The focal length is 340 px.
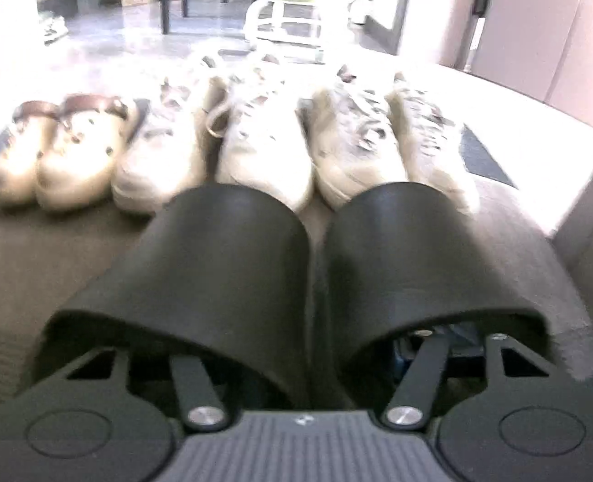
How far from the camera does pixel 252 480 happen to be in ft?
0.138

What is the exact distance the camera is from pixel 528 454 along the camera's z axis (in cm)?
3.8

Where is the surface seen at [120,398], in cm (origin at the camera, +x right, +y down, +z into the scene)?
(-3.6, 3.2, 5.7)

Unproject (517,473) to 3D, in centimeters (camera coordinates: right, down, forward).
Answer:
(3.5, 3.6, 3.5)

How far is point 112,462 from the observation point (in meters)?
0.041

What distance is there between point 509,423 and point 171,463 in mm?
60

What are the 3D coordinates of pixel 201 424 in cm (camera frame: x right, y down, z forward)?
(-1.8, 3.4, 5.5)

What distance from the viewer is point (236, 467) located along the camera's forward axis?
1.75 inches

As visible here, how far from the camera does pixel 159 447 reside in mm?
46

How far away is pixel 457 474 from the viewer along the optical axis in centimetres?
4.0

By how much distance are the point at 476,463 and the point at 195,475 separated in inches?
1.76

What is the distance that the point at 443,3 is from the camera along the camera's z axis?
854mm

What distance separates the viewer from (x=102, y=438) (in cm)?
4.5

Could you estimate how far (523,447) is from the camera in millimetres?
40
